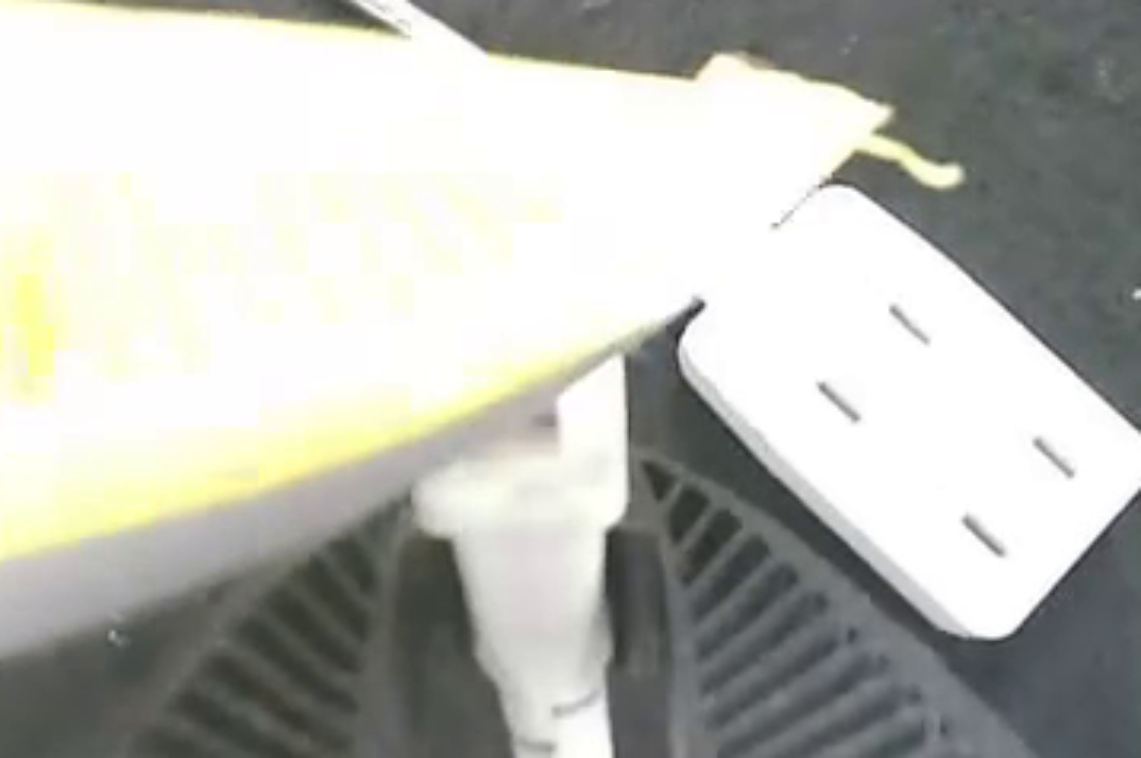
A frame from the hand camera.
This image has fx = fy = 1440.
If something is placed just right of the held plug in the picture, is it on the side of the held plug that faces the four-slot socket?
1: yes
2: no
1
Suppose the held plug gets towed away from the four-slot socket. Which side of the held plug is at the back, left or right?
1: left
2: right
2
